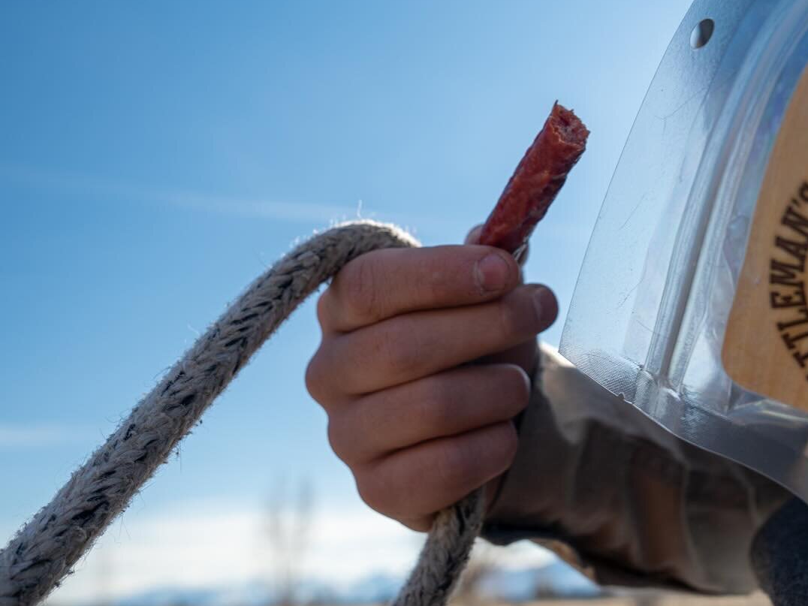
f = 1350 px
The depth of the meat snack stick at column 535, row 181 is 41 cm.
